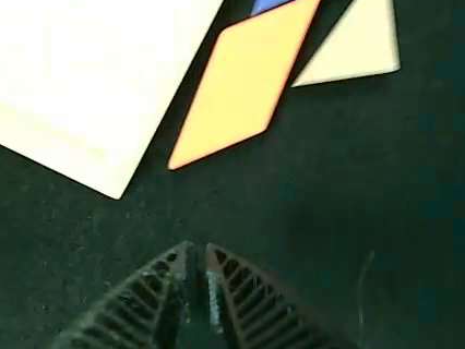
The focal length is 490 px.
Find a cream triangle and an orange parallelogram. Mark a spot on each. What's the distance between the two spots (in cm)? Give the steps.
Cream triangle: at (358, 43), depth: about 17.1 cm
Orange parallelogram: at (246, 82), depth: about 16.8 cm
Difference across the image: about 4.1 cm
Depth difference = 17.1 - 16.8 = 0.3 cm
Total distance = sqrt(difference across the image^2 + depth difference^2) = sqrt(4.1^2 + 0.3^2) = 4.1 cm
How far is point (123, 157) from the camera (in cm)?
16.8
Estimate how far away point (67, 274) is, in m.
0.176
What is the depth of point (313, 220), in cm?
18.6
